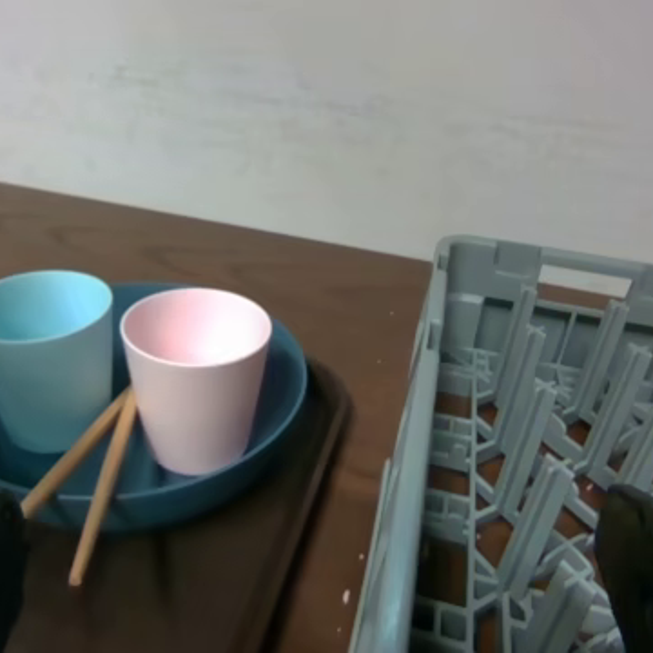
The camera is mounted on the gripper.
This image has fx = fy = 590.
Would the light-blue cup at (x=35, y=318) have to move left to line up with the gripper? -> No
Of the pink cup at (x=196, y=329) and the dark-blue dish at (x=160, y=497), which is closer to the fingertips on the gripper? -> The dark-blue dish
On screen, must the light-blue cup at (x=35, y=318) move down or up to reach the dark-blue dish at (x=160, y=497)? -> Down
